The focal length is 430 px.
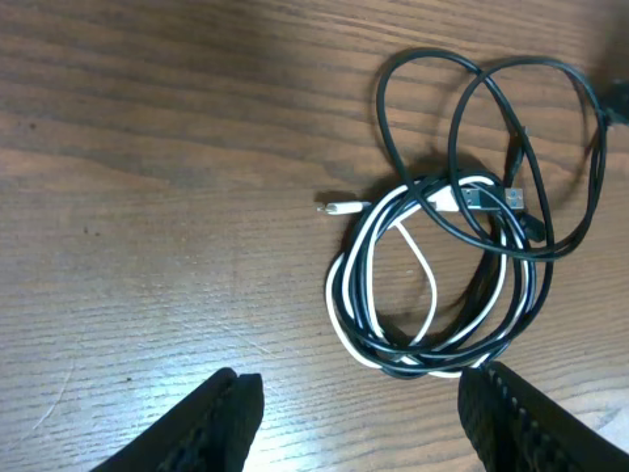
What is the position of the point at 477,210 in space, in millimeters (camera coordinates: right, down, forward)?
(97, -15, 245)

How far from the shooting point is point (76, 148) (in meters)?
0.197

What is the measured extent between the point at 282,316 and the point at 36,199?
122mm

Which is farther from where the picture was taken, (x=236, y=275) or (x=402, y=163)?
(x=402, y=163)

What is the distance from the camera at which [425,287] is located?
25.3cm

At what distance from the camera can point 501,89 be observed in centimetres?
27.1

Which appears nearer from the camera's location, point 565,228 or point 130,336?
point 130,336

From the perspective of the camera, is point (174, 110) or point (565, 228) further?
point (565, 228)

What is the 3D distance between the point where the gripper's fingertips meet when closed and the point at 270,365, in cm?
13.7

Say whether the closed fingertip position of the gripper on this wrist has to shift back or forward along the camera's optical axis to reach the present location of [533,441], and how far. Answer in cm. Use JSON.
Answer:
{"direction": "back", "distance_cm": 3.0}

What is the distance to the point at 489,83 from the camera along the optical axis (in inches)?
10.33

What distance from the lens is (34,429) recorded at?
0.193 meters

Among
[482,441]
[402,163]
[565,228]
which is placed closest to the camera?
[482,441]

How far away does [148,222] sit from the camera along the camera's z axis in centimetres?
20.6

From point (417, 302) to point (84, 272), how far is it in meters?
0.173

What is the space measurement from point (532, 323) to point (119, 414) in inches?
9.95

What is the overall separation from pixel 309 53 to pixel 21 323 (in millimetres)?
185

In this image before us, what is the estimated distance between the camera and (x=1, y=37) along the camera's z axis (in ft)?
0.619

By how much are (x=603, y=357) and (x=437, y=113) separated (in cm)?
22.9

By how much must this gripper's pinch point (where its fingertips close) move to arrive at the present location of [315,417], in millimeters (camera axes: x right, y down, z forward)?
(-8, 65, 137)

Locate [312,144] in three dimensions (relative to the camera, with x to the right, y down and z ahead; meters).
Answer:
(-0.001, -0.049, 0.230)

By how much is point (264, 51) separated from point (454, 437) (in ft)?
0.830

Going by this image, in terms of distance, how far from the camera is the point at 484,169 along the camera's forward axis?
0.266 m

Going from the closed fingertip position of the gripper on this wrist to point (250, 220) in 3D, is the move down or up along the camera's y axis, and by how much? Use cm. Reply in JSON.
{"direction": "up", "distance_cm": 4.2}

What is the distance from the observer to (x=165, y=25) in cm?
20.7

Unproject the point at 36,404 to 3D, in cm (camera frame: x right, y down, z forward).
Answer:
(-11.9, 7.2, 19.3)

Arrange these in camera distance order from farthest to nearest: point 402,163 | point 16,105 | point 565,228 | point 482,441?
1. point 565,228
2. point 402,163
3. point 16,105
4. point 482,441
